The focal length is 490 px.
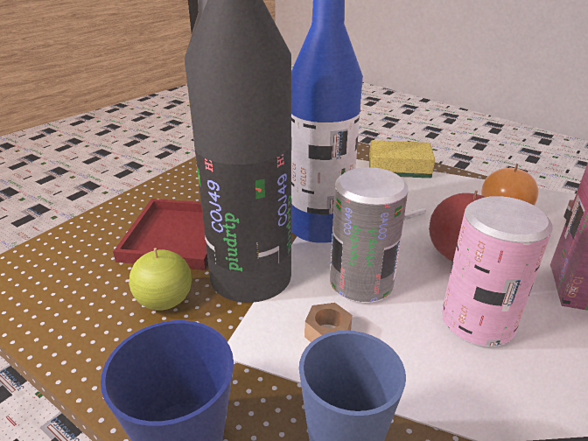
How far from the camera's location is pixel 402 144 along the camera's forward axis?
73.4cm

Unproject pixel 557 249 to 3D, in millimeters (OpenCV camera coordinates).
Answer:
(277, 31, 526)

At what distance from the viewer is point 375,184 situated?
0.446 meters

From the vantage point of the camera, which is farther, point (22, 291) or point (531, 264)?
point (22, 291)

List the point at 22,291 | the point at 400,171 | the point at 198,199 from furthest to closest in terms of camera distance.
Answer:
the point at 400,171 → the point at 198,199 → the point at 22,291

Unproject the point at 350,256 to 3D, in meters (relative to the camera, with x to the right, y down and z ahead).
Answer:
(0.053, 0.034, 0.462)

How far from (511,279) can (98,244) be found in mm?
445

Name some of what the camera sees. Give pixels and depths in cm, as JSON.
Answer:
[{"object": "can", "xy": [494, 269], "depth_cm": 39.6}, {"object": "nut", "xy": [326, 318], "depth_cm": 46.2}, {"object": "sponge", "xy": [402, 157], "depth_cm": 70.0}]

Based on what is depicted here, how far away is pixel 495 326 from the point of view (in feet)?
1.402

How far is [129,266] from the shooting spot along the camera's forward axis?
1.773 feet

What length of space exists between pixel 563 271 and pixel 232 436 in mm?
360

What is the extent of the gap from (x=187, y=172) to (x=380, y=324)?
39.7cm

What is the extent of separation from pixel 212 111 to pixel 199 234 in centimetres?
23.4

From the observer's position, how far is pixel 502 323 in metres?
0.425

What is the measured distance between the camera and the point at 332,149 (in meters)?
0.512

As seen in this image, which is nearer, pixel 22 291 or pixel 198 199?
pixel 22 291

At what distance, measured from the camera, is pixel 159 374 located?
1.212 feet

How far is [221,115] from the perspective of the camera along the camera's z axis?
0.383 meters
